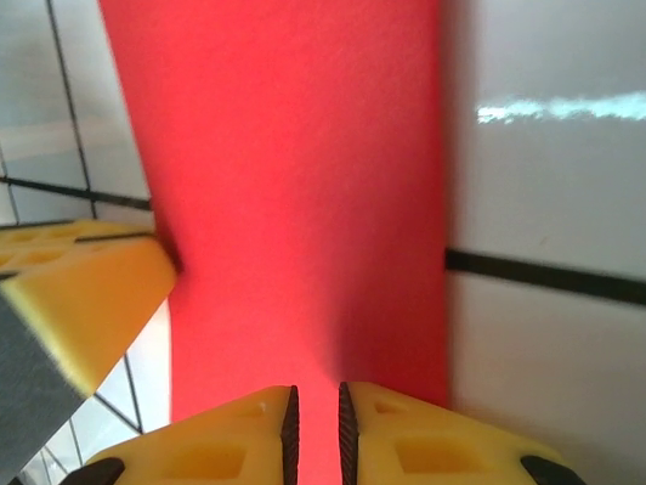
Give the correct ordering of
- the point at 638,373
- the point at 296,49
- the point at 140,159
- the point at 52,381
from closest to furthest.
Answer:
1. the point at 638,373
2. the point at 296,49
3. the point at 52,381
4. the point at 140,159

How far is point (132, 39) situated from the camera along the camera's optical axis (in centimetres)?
12.0

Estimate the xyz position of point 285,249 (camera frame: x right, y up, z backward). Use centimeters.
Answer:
(-0.8, -0.2, -10.3)

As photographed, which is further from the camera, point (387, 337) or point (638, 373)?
point (387, 337)

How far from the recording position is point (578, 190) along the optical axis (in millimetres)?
62

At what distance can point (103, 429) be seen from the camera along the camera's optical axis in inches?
9.16

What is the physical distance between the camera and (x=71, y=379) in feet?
0.373

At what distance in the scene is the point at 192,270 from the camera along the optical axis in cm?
13.1

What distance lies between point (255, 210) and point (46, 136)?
123mm

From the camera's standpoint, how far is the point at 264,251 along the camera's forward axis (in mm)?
108

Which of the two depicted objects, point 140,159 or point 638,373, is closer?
point 638,373

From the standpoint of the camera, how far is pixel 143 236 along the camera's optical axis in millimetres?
134

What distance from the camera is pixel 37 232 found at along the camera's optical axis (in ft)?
0.465

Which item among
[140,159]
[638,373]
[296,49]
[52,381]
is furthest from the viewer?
[140,159]

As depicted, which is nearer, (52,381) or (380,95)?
(380,95)

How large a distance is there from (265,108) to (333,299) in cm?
4.1

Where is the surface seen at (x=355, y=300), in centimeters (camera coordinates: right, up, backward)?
(0.6, -1.1, -9.4)

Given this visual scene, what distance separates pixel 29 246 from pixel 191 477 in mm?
93

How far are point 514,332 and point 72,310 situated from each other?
0.097 meters

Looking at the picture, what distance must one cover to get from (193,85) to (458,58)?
6.4 centimetres

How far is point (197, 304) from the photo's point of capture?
0.134m

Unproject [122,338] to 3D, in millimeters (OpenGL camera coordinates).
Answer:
(-51, -24, -121)

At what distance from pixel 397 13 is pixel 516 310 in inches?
1.87
